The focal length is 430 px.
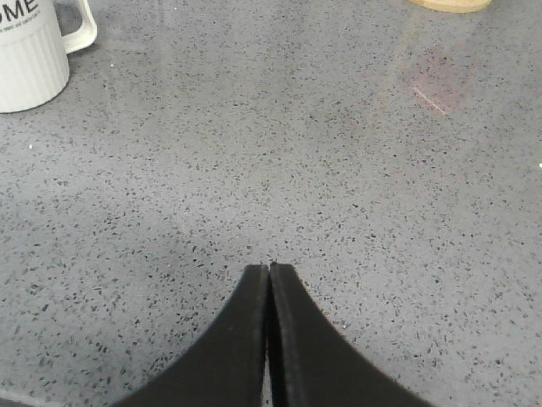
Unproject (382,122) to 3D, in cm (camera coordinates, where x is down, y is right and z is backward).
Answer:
(-6.3, 8.7, -33.7)

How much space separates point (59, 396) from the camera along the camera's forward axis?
0.205m

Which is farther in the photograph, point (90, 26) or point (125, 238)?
point (90, 26)

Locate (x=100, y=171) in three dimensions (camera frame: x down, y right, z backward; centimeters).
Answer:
(-2.0, -11.0, -27.7)

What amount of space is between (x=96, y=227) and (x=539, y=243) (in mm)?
283

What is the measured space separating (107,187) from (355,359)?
23.4 cm

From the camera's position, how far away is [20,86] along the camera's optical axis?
0.282m

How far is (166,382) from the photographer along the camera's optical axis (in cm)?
6.4

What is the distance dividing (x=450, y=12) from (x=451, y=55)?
0.075 m

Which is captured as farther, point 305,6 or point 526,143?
point 305,6

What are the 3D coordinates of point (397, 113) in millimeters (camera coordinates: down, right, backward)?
(-72, 101, -346)

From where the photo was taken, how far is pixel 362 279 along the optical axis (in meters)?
0.257

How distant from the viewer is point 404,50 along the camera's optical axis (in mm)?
396

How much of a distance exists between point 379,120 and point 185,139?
15.2 cm

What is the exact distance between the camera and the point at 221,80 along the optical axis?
1.118ft

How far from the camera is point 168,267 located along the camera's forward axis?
0.807 ft

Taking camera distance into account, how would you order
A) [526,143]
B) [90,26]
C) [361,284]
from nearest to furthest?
[361,284] < [90,26] < [526,143]

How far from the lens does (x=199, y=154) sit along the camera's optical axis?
0.971 ft

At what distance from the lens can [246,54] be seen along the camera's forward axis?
36.3 centimetres

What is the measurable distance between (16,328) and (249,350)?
0.638 ft

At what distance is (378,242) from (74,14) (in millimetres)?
314

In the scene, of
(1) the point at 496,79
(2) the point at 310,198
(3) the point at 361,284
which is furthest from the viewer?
(1) the point at 496,79

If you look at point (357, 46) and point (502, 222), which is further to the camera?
point (357, 46)
